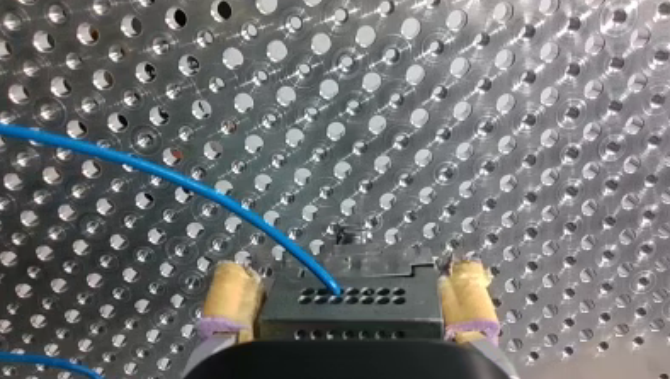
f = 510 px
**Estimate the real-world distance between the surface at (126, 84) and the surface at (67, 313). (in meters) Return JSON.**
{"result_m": 0.132}

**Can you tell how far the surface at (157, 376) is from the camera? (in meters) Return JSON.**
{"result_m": 0.288}

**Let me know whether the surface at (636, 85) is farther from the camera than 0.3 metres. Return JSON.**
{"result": false}

